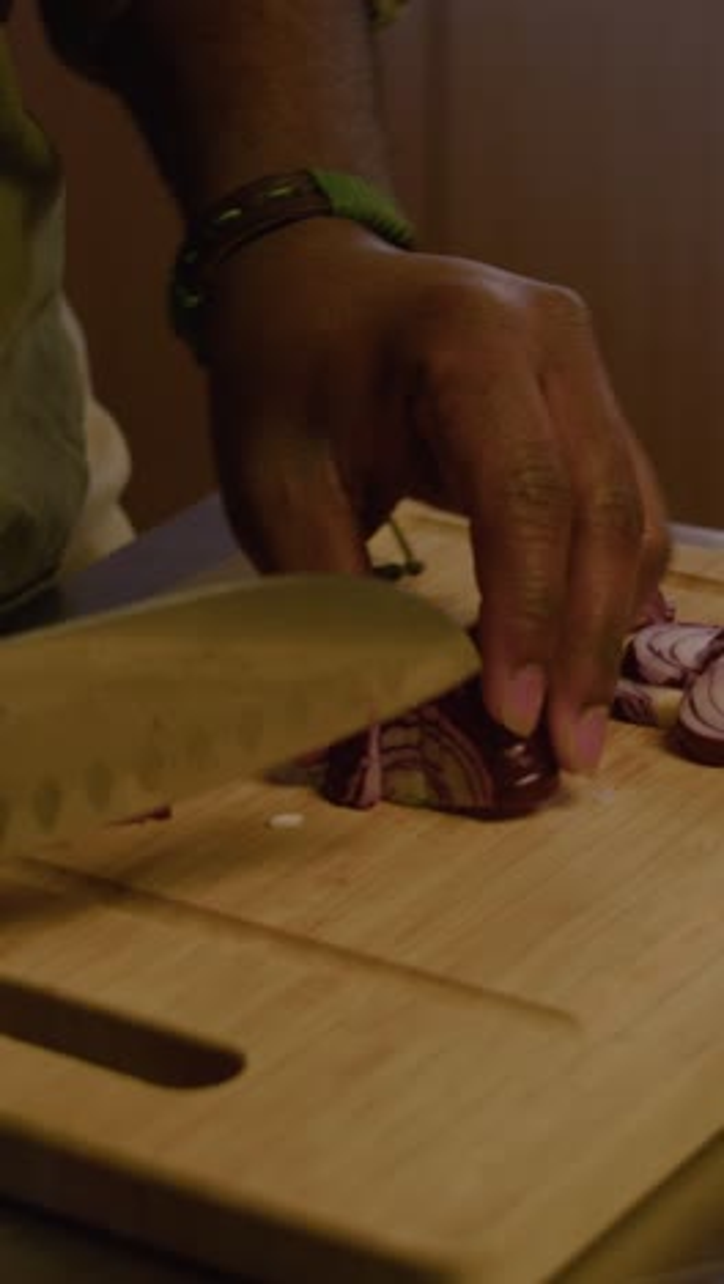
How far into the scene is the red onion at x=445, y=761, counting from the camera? 1.044 m
